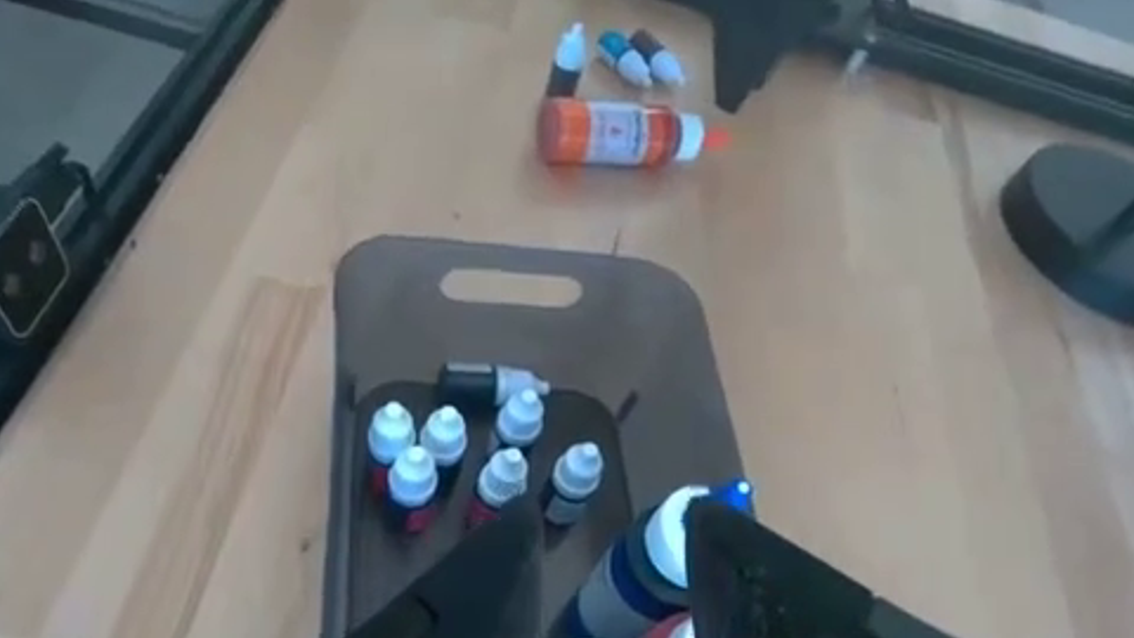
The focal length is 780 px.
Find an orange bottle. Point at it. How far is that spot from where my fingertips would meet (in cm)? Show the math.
Where the fingertips would meet: pixel (612, 550), depth ~ 10.9 cm
Orange bottle: pixel (594, 133), depth ~ 44.7 cm
Forward = object depth - fingertip depth = 44.7 - 10.9 = 33.8 cm
Right of the fingertips ~ 2.2 cm
Down from the fingertips ~ -18.2 cm
Total distance = sqrt(forward**2 + right**2 + down**2) = sqrt(33.8**2 + 2.2**2 + (-18.2)**2) = 38.5 cm
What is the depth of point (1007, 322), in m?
0.48
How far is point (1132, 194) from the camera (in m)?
0.55
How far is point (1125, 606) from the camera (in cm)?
37.8
